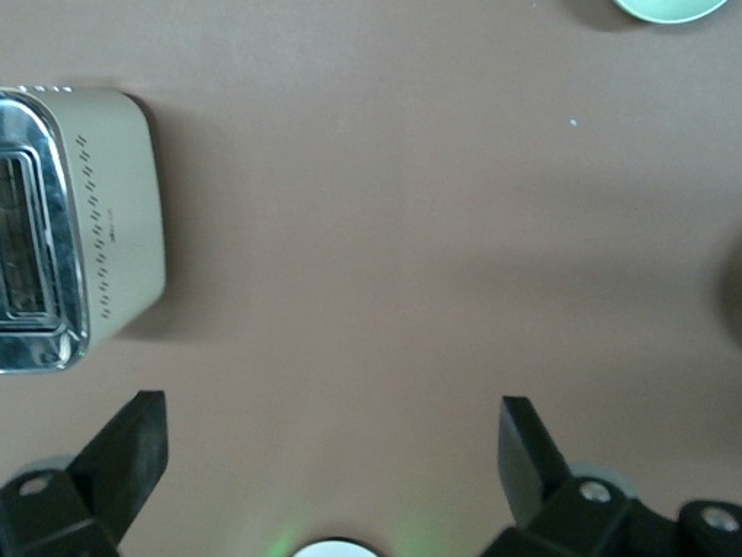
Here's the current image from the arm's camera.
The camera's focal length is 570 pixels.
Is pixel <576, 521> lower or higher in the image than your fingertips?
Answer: Lower.
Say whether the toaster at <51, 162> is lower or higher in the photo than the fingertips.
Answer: Higher.
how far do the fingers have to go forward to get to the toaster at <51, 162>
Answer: 30.4cm.
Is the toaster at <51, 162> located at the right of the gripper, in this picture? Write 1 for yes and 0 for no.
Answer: 0
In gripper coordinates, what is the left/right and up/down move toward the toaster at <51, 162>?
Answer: Left: 25.1cm and up: 7.8cm.
